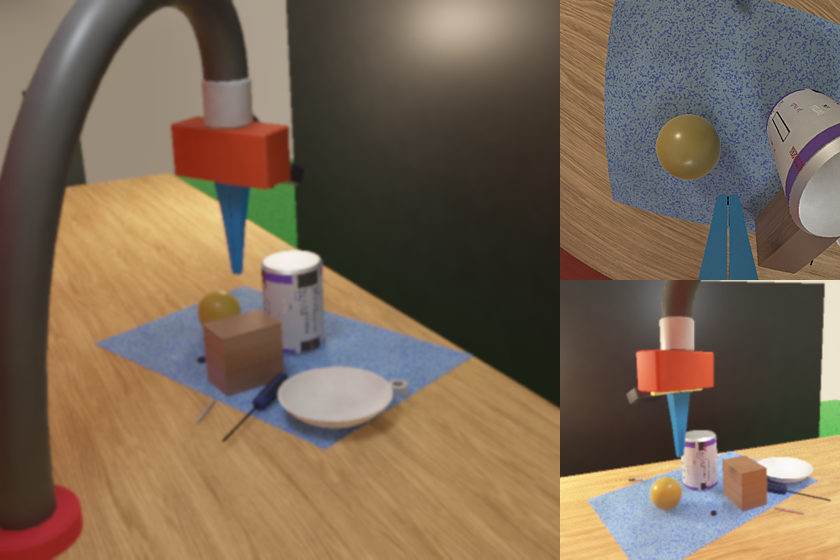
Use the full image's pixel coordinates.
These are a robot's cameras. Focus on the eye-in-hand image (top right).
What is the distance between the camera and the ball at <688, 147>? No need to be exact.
Approximately 15cm
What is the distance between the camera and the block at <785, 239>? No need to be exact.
Approximately 16cm
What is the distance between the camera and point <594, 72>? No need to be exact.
Approximately 20cm
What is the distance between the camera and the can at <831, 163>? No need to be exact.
Approximately 8cm
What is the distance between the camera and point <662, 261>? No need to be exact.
Approximately 32cm
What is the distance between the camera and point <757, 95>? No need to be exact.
Approximately 18cm
